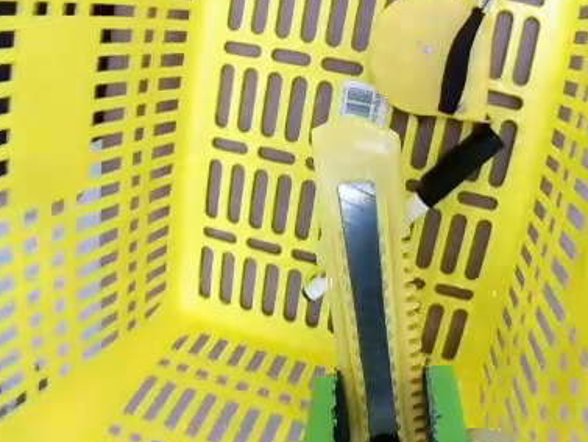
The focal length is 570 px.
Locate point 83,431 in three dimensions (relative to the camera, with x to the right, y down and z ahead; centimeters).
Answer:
(-10.6, 10.2, 25.3)

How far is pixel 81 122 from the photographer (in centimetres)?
23.1

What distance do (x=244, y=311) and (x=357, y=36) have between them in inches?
6.81

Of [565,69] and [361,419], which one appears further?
[565,69]

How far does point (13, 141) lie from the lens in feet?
0.65

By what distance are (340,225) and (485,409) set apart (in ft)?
0.64

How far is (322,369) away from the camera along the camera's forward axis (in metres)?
0.32

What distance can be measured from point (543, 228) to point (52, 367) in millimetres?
240

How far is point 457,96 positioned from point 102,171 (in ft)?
0.55

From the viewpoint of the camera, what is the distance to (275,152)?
308 mm

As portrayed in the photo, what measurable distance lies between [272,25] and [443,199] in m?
0.13

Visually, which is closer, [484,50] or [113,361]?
[484,50]

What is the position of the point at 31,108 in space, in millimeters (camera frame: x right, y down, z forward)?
(-103, -44, 202)

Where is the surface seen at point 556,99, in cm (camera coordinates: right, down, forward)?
(12.6, -6.0, 24.9)

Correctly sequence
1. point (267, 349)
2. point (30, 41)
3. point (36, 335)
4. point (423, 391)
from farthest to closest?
point (267, 349)
point (36, 335)
point (30, 41)
point (423, 391)

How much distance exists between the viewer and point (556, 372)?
0.634ft

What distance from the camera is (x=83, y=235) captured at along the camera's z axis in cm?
25.0

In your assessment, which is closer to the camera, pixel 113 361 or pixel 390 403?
pixel 390 403

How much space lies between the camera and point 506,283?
286mm

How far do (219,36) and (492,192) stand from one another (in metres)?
0.17

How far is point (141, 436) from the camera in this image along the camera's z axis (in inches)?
10.30

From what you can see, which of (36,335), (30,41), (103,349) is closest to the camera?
(30,41)

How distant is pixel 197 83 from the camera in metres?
0.30
